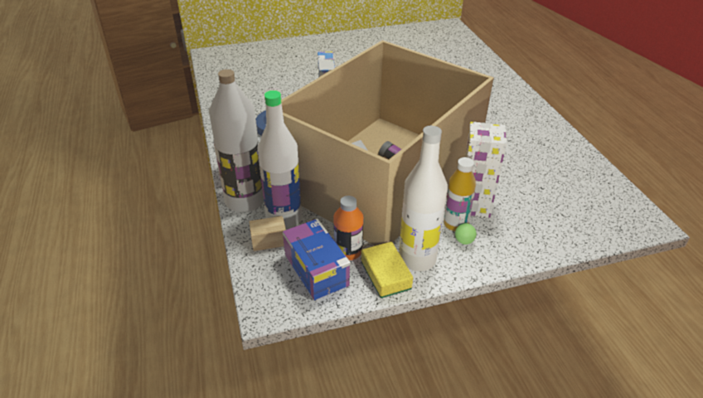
lens-to-box at column 317, row 259 distance (feet) ... 3.5
the ball at column 465, row 234 depth value (feet) ... 3.8
depth reading for the bottle at column 349, row 228 (feet) ... 3.6
